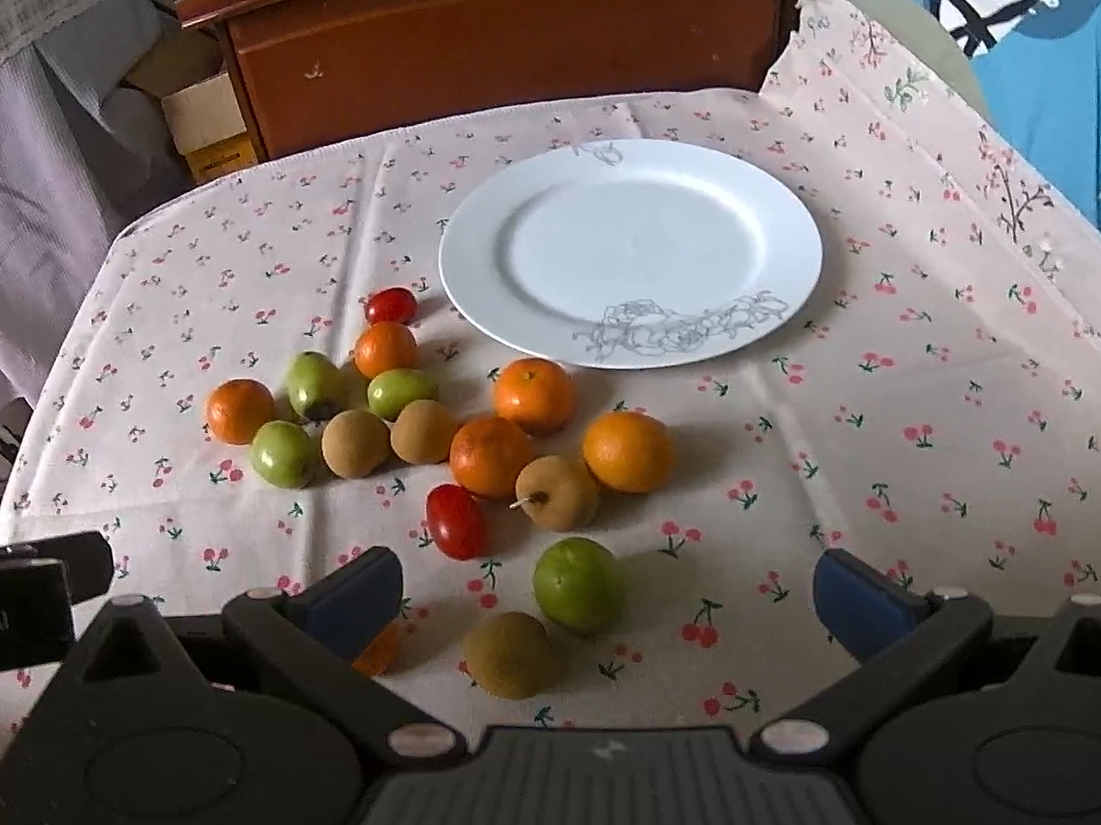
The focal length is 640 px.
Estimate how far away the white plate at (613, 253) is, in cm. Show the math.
Physical size ~ 20.3 cm
Opposite edges: (439, 259), (821, 248)
Apparent size = sqrt((821 - 439)**2 + (259 - 248)**2) = 382 px
Depth = focal length * physical size / apparent size = 640 * 20.3 / 382 = 34.0 cm
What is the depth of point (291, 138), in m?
0.437
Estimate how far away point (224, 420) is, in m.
0.247
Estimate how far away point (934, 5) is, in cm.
27.2
